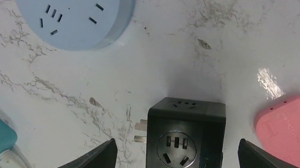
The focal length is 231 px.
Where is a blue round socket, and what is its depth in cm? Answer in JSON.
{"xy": [72, 7], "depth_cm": 19.3}
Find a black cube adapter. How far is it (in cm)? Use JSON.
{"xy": [185, 141], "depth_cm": 17.2}
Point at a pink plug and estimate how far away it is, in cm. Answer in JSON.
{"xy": [295, 131], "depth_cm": 19.7}
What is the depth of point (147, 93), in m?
0.232
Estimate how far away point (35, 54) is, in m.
0.244
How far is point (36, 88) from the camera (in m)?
0.254
